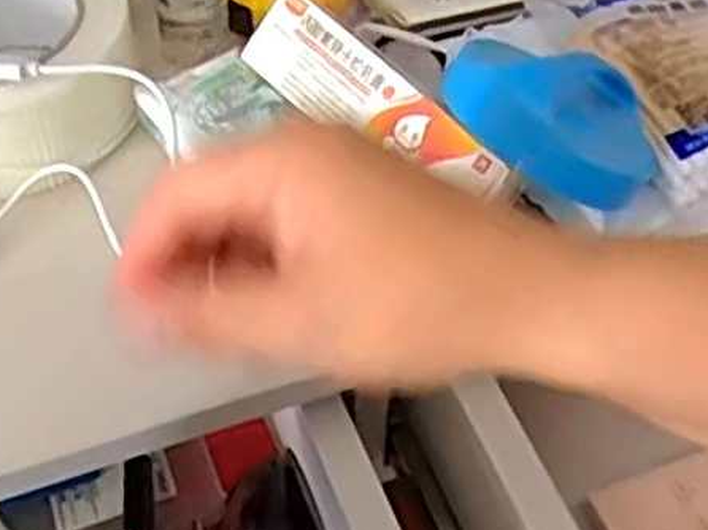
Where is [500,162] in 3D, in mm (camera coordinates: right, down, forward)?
(55, -39, 387)

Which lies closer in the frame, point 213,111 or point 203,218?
point 203,218

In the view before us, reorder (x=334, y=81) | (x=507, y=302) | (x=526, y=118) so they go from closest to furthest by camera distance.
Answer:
(x=507, y=302) → (x=526, y=118) → (x=334, y=81)

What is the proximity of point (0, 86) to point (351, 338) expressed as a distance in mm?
222

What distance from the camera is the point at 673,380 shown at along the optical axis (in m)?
0.264

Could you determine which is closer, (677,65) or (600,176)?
(600,176)

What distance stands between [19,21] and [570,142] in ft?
0.892

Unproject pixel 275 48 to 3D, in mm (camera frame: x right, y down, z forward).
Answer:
(-35, -95, 448)

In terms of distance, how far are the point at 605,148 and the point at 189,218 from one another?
18.6 centimetres

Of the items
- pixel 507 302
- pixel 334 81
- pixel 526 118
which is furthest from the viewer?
pixel 334 81

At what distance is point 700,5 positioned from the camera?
482 mm

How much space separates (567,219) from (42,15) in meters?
0.268

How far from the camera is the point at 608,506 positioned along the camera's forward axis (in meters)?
0.485

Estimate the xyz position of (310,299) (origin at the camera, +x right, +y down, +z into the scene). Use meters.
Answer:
(-0.011, 0.008, 0.254)

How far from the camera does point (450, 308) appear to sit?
0.818 feet

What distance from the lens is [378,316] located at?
250 mm

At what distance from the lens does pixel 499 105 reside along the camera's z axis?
38.9 cm

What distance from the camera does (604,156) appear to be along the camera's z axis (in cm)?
39.1

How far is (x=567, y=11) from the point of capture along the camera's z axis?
0.481 m

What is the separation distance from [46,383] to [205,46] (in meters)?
0.167

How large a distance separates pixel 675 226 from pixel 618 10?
11.4 centimetres

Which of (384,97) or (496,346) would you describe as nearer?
(496,346)

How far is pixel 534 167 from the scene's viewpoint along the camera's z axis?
38.7 cm
